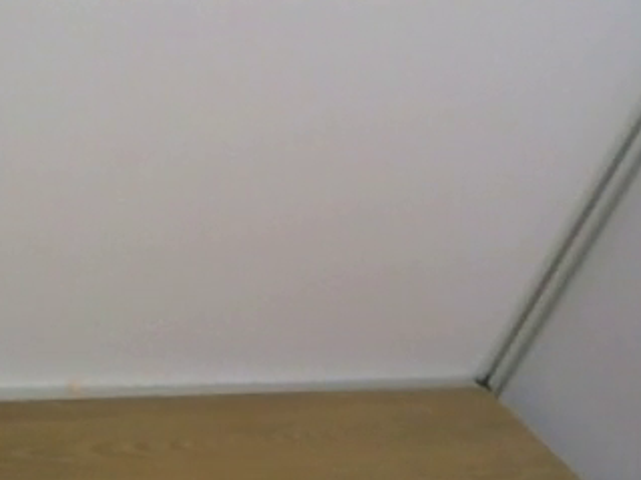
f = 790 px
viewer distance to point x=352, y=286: 753mm
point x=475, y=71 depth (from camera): 690mm
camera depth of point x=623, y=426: 836mm
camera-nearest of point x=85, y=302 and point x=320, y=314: point x=85, y=302
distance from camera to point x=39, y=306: 578mm
